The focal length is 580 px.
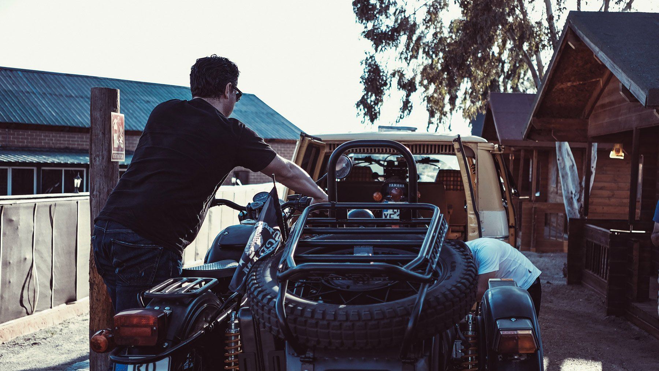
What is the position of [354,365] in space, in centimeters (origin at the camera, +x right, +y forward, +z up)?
(9, 209, -64)

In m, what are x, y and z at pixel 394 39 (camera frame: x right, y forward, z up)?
(2.19, 19.59, 4.91)

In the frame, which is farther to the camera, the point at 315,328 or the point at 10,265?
the point at 10,265

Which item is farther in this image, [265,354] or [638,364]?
[638,364]

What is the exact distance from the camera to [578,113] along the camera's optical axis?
10852 mm

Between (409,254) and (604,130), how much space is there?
8.56 m

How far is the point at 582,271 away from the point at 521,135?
7.93 meters

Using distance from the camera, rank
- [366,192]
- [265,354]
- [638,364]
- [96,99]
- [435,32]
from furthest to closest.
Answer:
[435,32], [366,192], [638,364], [96,99], [265,354]

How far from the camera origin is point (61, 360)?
5.43m

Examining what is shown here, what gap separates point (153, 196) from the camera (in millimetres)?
2725

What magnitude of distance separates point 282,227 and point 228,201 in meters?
0.59

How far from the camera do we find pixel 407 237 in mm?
2674

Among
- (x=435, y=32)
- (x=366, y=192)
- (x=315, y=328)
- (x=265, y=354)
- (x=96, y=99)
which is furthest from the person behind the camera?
(x=435, y=32)

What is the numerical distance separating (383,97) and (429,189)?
14382 mm

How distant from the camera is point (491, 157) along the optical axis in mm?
5605

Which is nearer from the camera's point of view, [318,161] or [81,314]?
[318,161]

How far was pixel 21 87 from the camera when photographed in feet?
88.5

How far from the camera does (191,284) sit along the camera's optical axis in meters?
2.64

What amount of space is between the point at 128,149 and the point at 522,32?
19142 millimetres

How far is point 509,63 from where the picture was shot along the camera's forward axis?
20.2 m

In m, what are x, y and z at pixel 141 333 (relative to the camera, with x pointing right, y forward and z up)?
(-0.74, 2.29, -0.58)

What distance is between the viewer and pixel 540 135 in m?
11.3

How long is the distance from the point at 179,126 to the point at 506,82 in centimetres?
2141
